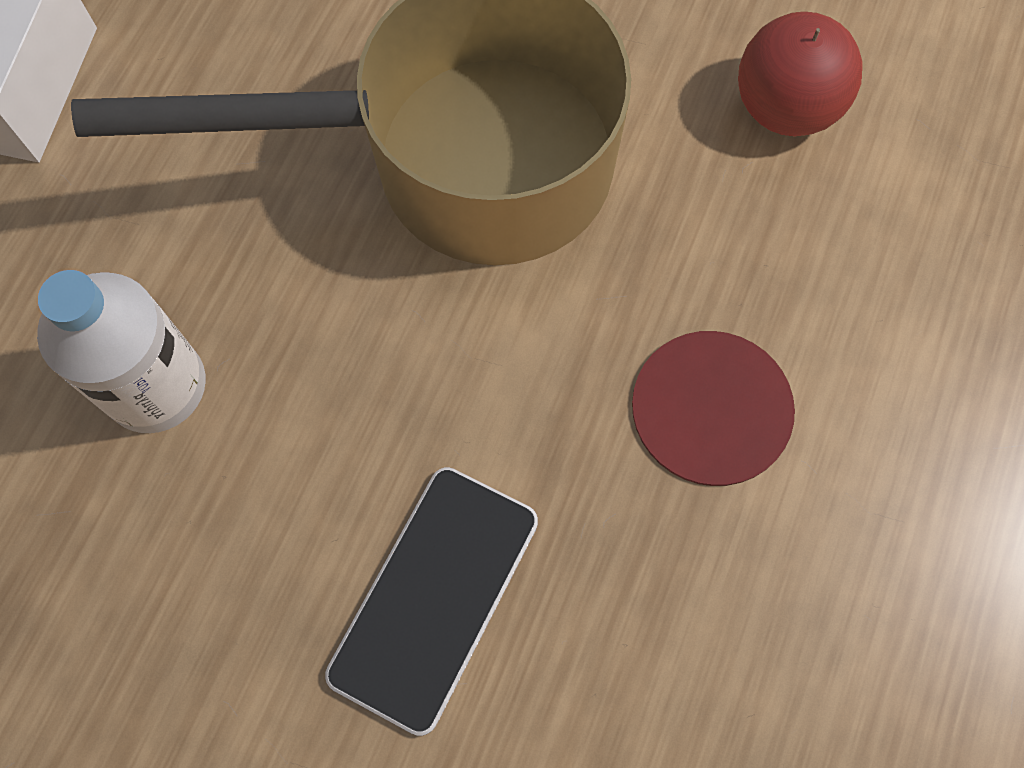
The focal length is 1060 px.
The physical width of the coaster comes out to 4.1 inches.
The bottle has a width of 2.5 inches.
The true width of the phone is 2.9 inches.
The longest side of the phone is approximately 5.9 inches.
